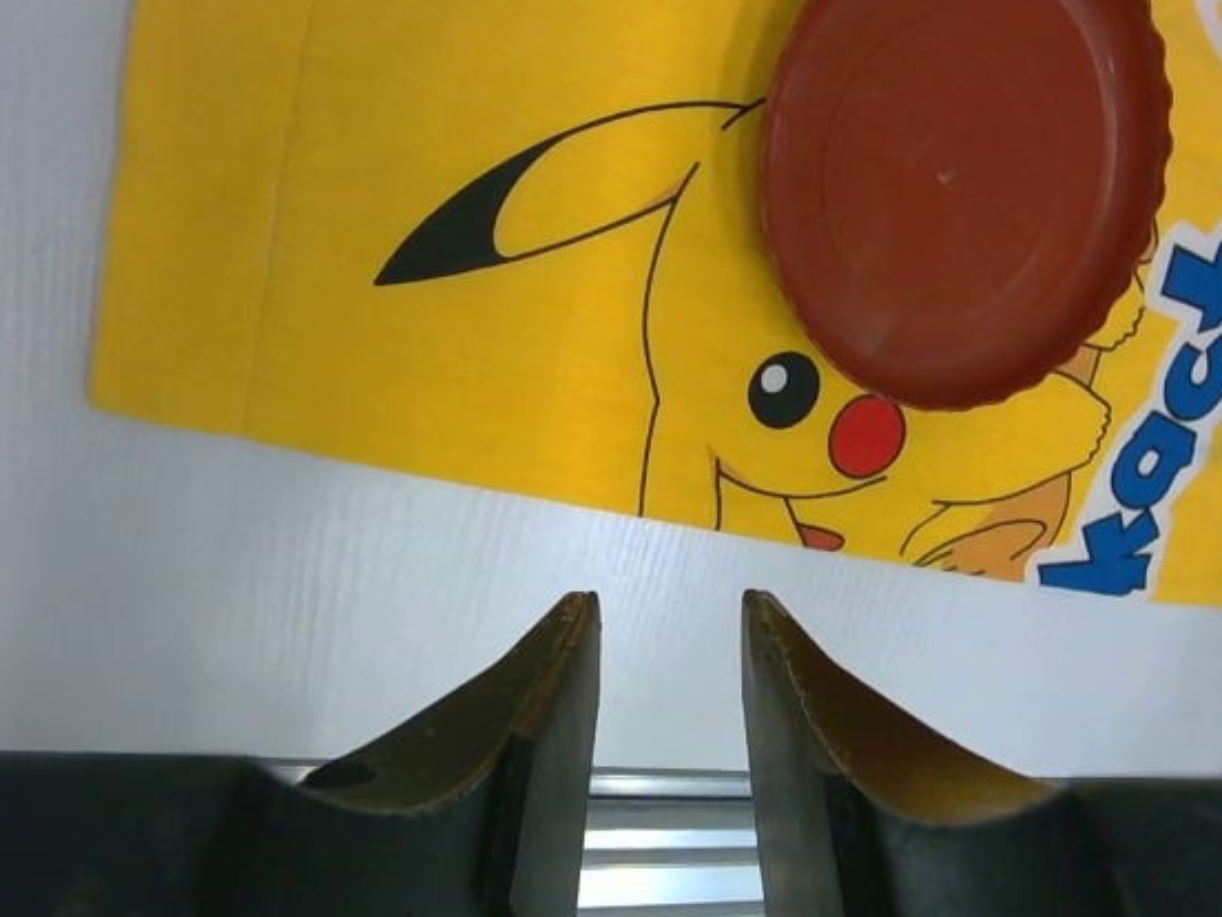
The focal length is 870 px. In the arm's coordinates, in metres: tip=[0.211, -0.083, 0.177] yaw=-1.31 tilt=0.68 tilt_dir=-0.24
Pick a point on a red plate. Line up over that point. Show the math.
Red plate: pixel (968, 142)
Where the gripper would land: (500, 432)
Offset right in the image ≈ 0.179 m
Offset up in the image ≈ 0.097 m
Image right, in the arm's axes = (cos(yaw), sin(yaw)) = (cos(-1.31), sin(-1.31)) = (0.258, -0.966)
Image up, in the arm's axes = (-sin(yaw), cos(yaw)) = (0.966, 0.258)
Move = offset right × image right + offset up × image up = 0.179 × (0.258, -0.966) + 0.097 × (0.966, 0.258) = (0.140, -0.148) m
Goal = tip + move = (0.211, -0.083) + (0.140, -0.148) = (0.351, -0.231) m
Distance to move = √(0.140² + (-0.148)²) = 0.204 m
Lined up before moving (within 0.02 m)? 0.204 ≥ 0.02, so no
